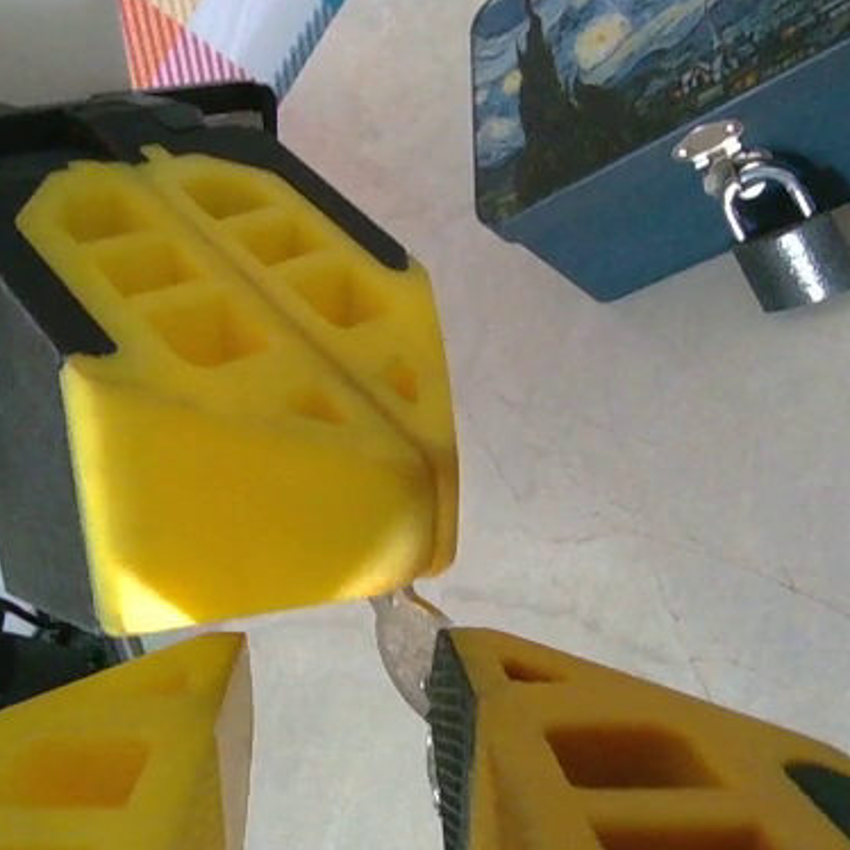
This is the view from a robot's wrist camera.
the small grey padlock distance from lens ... 0.29 m
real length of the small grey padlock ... 0.05 m
